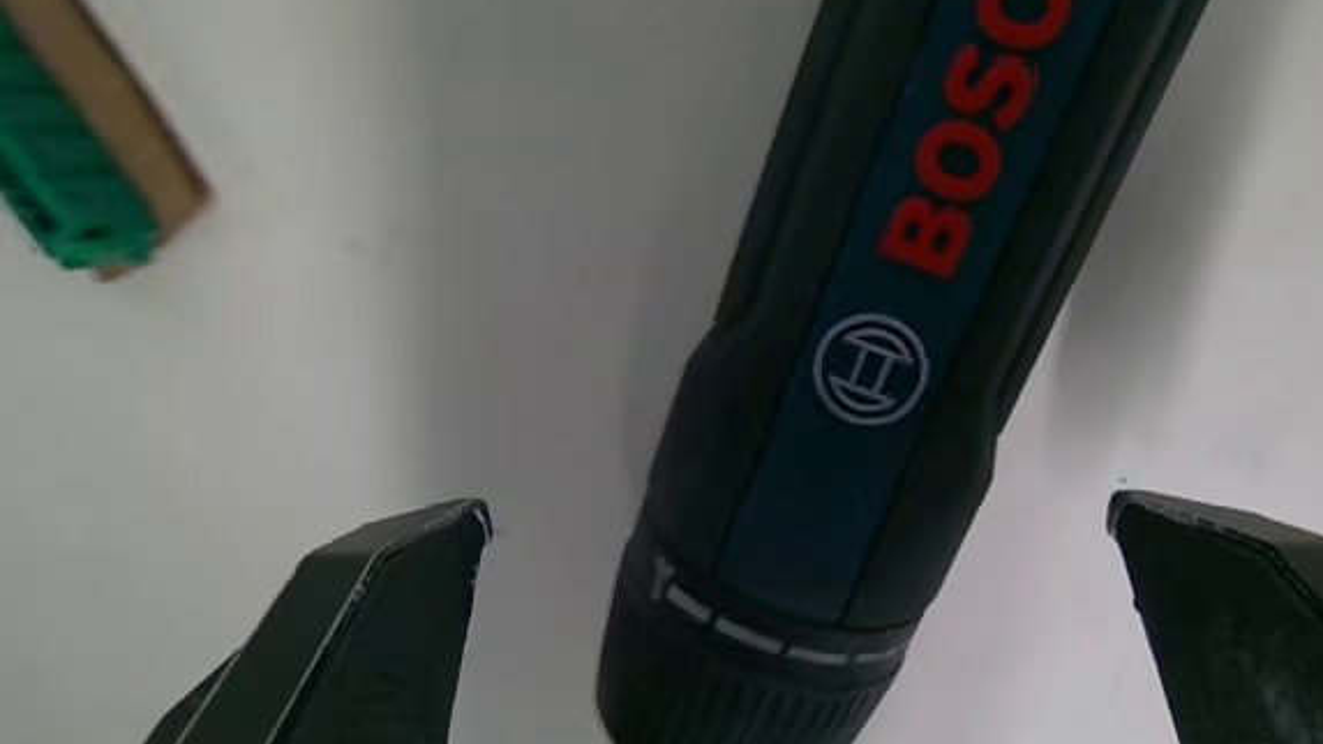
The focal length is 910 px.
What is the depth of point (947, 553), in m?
0.111
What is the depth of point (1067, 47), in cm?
8.6
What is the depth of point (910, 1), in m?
0.087
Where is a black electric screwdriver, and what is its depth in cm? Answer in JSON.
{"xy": [993, 54], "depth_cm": 8.7}
